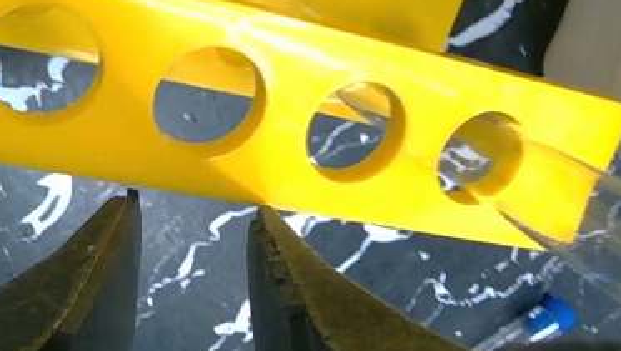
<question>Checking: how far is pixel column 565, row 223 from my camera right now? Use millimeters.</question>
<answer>About 170mm.</answer>
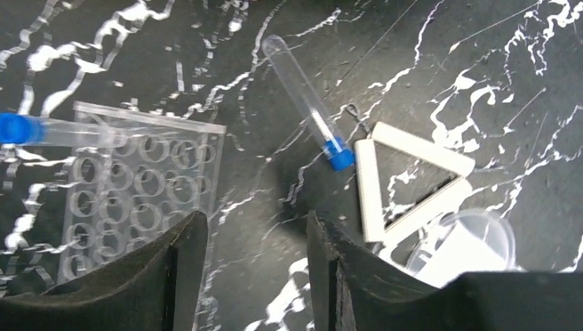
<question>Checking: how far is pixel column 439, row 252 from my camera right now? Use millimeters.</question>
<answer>About 215mm.</answer>
